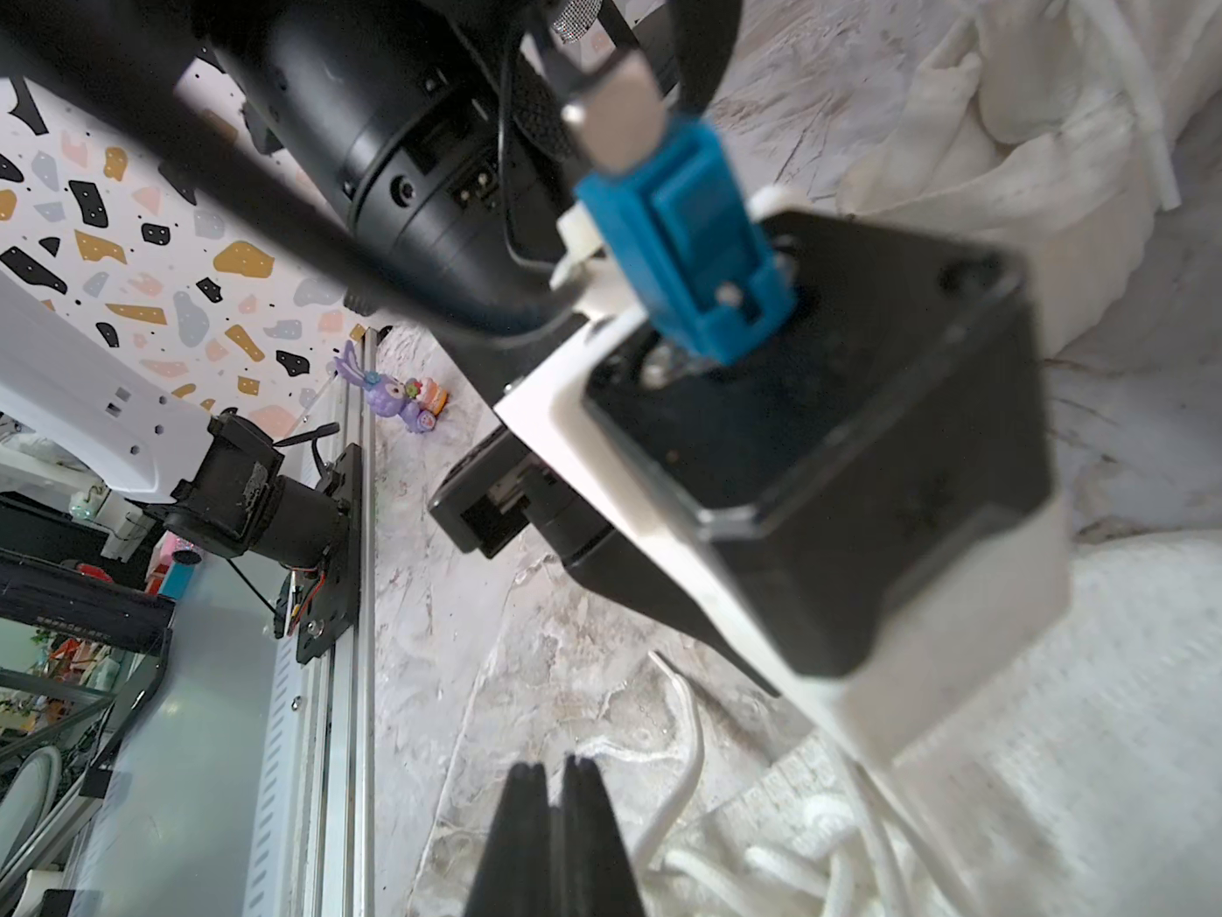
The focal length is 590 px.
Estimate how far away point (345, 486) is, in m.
0.536
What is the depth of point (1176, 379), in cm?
16.4
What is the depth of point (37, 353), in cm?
31.9
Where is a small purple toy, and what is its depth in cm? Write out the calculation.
Pixel: (414, 400)
Endpoints: (333, 361), (438, 414)
Size in the image = sqrt((438 - 333)**2 + (414 - 361)**2) = 118 px
Real size ~ 8.8 cm
Depth = focal length * real size / size in the image = 590 * 8.8 / 118 = 44.0 cm
